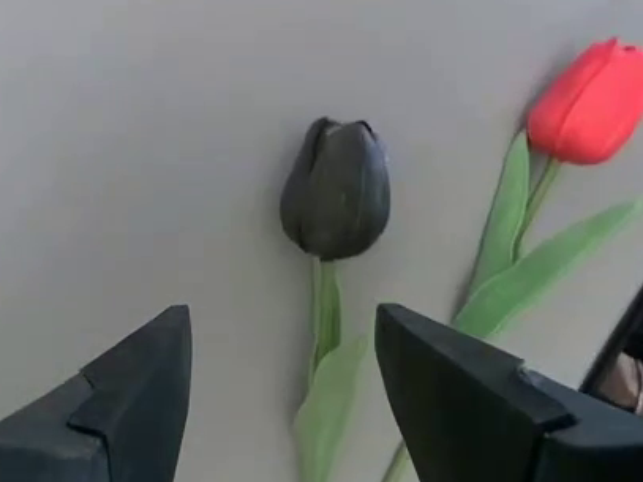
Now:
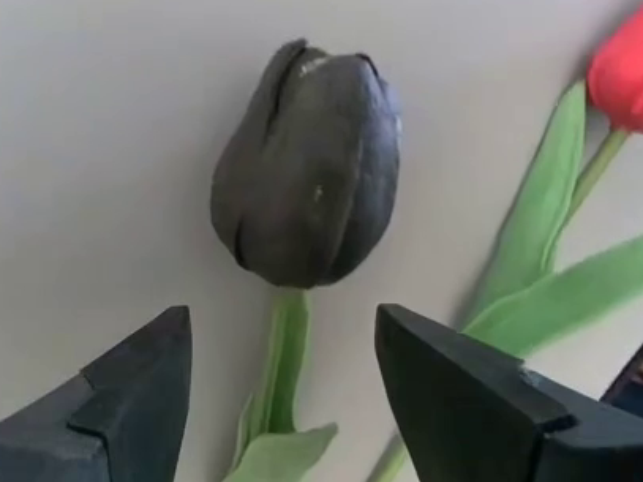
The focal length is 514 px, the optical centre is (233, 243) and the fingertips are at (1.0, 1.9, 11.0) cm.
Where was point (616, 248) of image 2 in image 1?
[551, 239]
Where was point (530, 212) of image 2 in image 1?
[500, 222]
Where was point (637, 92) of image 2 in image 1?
[555, 137]
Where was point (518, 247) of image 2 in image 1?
[495, 246]
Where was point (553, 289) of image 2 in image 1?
[518, 271]
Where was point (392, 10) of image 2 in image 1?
[387, 92]
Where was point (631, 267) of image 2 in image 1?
[561, 250]
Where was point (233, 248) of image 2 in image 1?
[294, 236]
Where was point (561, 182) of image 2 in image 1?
[518, 200]
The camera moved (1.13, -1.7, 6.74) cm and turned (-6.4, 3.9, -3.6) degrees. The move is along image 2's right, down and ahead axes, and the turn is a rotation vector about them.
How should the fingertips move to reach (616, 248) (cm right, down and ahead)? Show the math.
Match in image 1: (551, 239)
Lens distortion: small
Corrected for the turn = (551, 239) rotated by (6.4, -3.9, 3.6) degrees = (507, 201)
Shift in x = 507 − 616 = -109 px
Pixels from centre = 507 − 233 = 274 px
Depth = (focal length × move right − pixels from centre × move ahead) / shift = (514 × 1.13 − 274 × 6.74) / (-109) = (580.82 − 1846.76) / (-109) = -1265.94 / (-109) = 11.6 cm
Right of the camera ≈ 8.8 cm
Down from the camera ≈ 0.1 cm
From the fingertips = (right, down, depth) − fingertips = (8.8, 0.1, 11.6) − (1.0, 1.9, 11.0) = (7.8, -1.8, 0.6) cm
Between the fingers? no
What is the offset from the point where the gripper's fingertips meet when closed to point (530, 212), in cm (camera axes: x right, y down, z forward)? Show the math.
Match in image 1: (500, 222)
Lens distortion: small
Corrected for the turn = (500, 222) rotated by (6.4, -3.9, 3.6) degrees = (462, 181)
Shift in x = 462 − 530 = -68 px
Pixels from centre = 462 − 233 = 229 px
Depth = (focal length × move right − pixels from centre × move ahead) / shift = (514 × 1.13 − 229 × 6.74) / (-68) = (580.82 − 1543.46) / (-68) = -962.64 / (-68) = 14.2 cm
Right of the camera = (x − centre x) × depth / focal length = (530 − 233) × 14.2 / 514 = 8.2 cm
Down from the camera = (y − centre y) × depth / focal length = (212 − 243) × 14.2 / 514 = -0.9 cm
From the fingertips = (right, down, depth) − fingertips = (8.2, -0.9, 14.2) − (1.0, 1.9, 11.0) = (7.2, -2.8, 3.2) cm
Between the fingers? no
